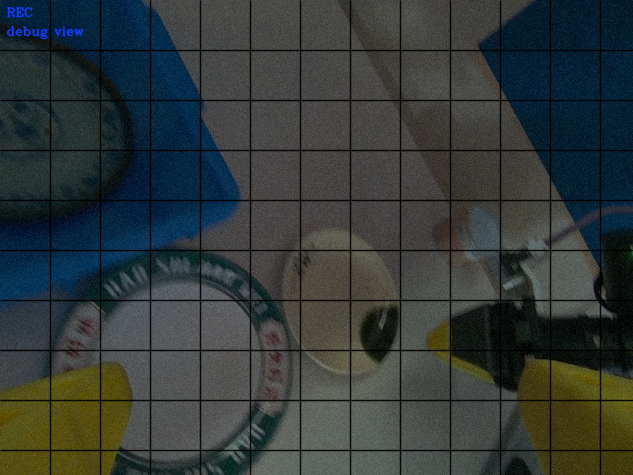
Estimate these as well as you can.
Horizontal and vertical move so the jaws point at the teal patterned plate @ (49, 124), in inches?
8.0 in to the left and 0.9 in up
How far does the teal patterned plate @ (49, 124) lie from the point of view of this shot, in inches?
approximately 11.4 in
